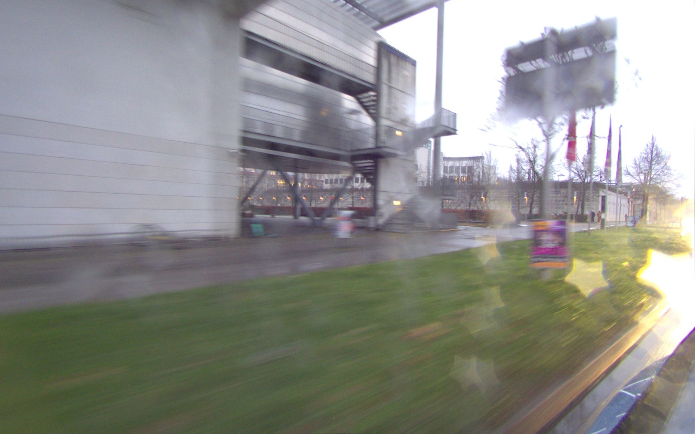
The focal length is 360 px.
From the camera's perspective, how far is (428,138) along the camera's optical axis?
20682 mm

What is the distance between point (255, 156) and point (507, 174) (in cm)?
4339

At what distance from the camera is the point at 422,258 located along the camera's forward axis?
9157mm

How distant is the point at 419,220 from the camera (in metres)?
20.0

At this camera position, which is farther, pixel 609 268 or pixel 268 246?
pixel 268 246

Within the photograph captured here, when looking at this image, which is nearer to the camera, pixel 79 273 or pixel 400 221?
pixel 79 273

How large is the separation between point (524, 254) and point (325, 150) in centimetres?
1083

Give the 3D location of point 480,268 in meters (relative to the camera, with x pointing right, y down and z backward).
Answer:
(2.89, 1.13, -7.54)

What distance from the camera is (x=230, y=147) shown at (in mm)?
13874

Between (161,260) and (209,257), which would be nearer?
(161,260)

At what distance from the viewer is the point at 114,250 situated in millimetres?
9773

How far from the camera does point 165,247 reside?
10.7 metres

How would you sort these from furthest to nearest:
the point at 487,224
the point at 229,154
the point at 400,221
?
the point at 487,224 > the point at 400,221 > the point at 229,154

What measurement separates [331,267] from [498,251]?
5902 mm

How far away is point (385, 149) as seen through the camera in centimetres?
1781

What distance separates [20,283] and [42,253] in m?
3.61

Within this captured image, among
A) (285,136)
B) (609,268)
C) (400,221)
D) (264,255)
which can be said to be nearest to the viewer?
(609,268)

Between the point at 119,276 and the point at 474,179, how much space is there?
5828cm

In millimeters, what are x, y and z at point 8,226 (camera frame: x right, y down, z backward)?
(-8833, 346, -9496)

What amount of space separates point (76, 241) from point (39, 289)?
550 centimetres

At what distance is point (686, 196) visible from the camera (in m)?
36.7

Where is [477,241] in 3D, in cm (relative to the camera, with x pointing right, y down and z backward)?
(579, 119, -1543)

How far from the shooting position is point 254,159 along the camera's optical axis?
2214 centimetres
